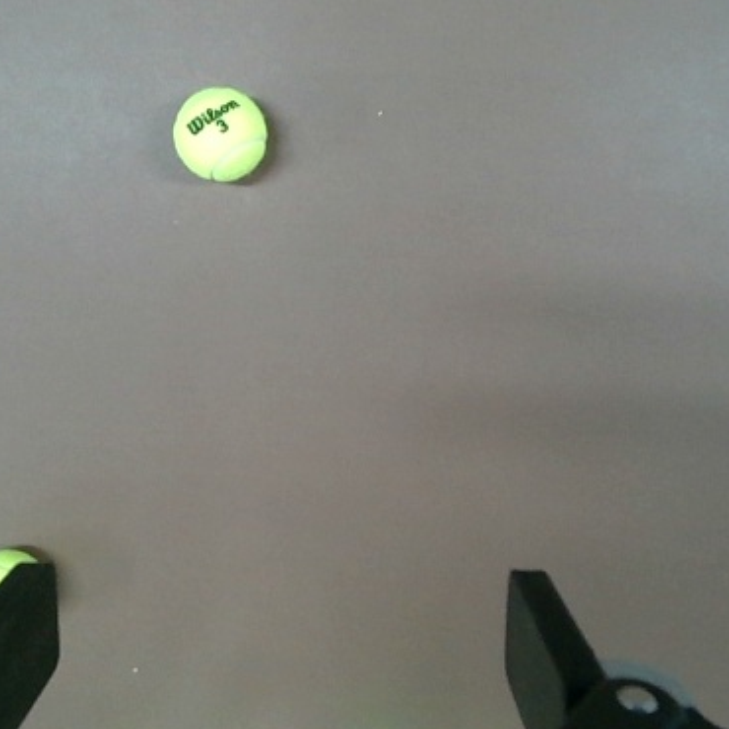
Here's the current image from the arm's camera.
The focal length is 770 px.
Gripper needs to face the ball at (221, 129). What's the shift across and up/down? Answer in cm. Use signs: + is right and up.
[-6.9, 16.7]
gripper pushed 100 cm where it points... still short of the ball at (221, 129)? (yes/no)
no
